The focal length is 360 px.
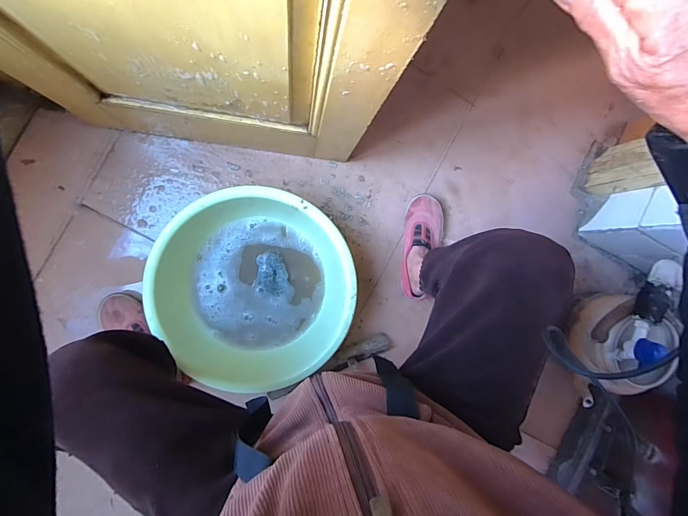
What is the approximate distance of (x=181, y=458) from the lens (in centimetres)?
38.2

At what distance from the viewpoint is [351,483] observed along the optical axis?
0.20 m

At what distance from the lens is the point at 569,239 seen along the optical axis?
2.881 feet

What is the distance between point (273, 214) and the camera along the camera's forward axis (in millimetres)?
744

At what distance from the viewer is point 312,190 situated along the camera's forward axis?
0.77 m

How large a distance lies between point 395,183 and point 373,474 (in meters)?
0.67

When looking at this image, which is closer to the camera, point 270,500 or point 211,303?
point 270,500

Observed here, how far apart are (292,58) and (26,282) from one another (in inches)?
13.85

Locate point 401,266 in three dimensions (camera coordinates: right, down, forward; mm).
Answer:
(129, 19, 804)

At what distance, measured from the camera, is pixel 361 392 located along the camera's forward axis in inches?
14.90

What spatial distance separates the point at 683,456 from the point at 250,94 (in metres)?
0.55

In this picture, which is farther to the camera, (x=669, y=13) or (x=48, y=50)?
(x=48, y=50)

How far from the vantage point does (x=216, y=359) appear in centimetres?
73.4

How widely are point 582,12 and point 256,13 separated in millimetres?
247

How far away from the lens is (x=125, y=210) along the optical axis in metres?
0.73

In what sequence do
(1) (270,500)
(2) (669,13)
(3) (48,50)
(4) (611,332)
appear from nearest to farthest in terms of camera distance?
(2) (669,13), (1) (270,500), (3) (48,50), (4) (611,332)

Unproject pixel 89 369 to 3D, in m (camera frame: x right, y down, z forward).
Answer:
(-0.234, 0.102, 0.335)

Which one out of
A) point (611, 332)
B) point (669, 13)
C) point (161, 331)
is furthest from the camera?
point (611, 332)

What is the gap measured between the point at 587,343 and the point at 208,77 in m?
0.85

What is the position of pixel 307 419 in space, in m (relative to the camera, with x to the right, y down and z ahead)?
(-0.038, 0.169, 0.380)

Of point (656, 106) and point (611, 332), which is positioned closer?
point (656, 106)

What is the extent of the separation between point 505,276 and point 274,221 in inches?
19.13

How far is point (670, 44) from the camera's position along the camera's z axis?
14.9 centimetres
